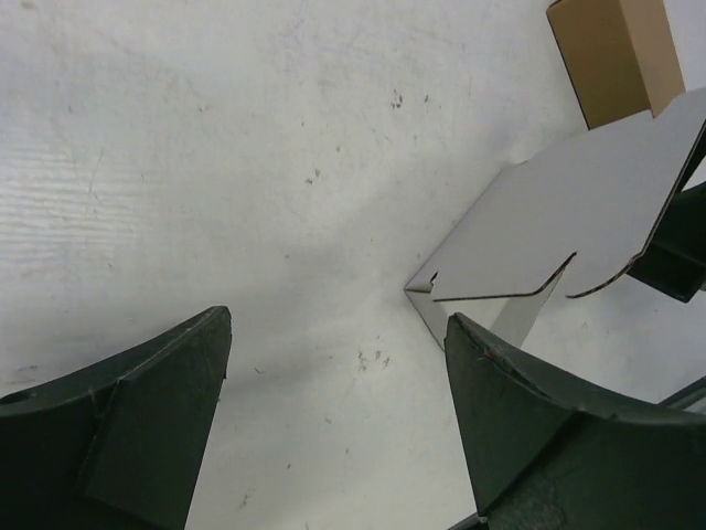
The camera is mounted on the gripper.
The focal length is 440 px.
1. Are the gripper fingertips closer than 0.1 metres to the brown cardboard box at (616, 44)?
No
